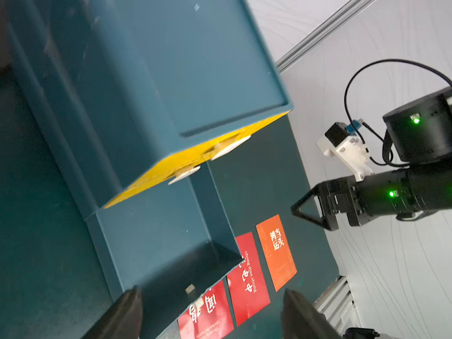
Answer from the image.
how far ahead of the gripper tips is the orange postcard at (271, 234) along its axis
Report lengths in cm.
Estimated 33.4 centimetres.
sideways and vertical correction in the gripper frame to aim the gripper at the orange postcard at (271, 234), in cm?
To center the orange postcard at (271, 234) on the tool axis, the gripper moves 13.8 centimetres right and 24.0 centimetres down.
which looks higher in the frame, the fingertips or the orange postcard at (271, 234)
The orange postcard at (271, 234) is higher in the frame.
